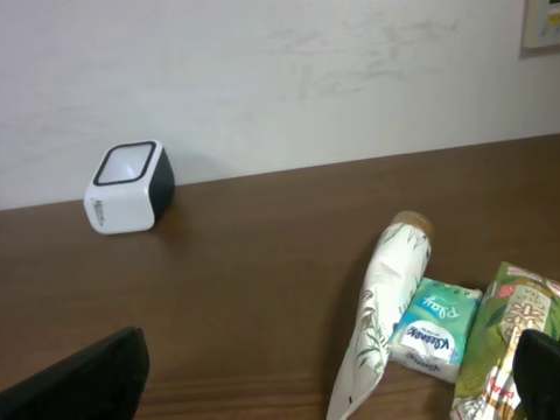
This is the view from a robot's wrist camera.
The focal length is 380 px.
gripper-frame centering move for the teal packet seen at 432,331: Right: 0.072 m and down: 0.119 m.
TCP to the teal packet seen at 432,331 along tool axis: 0.135 m.
